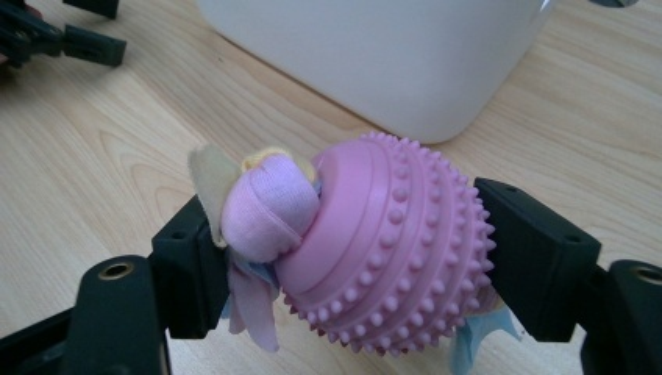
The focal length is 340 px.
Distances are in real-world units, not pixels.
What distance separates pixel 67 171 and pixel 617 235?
35.9cm

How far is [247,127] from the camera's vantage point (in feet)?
0.81

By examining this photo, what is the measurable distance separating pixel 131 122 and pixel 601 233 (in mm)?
324

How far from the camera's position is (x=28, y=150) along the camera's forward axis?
9.92 inches

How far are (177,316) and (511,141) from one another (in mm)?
227

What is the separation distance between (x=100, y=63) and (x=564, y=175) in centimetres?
35.3

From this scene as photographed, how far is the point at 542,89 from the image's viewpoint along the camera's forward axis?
0.25m

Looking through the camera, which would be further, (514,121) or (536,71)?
(536,71)

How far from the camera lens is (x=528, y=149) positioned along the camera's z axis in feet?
0.74

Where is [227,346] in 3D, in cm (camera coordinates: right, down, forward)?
(-5.5, 8.5, 18.1)

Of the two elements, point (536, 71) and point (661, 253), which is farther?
point (536, 71)

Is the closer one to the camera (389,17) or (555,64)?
(389,17)

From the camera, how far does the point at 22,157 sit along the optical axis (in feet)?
0.82

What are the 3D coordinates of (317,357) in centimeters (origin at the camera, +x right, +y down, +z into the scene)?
(-0.7, 8.8, 17.5)

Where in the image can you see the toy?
(383, 250)

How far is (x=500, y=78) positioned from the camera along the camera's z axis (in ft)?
0.68

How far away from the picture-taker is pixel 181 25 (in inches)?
12.05

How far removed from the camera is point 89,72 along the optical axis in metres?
0.29
